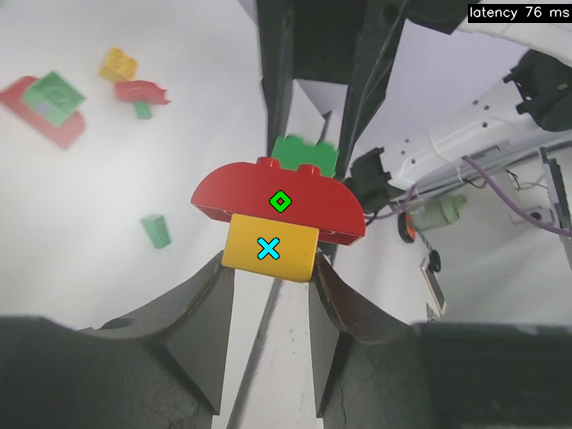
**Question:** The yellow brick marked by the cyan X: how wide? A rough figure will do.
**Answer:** 2 cm.

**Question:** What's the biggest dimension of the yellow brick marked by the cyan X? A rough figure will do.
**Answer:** 3 cm.

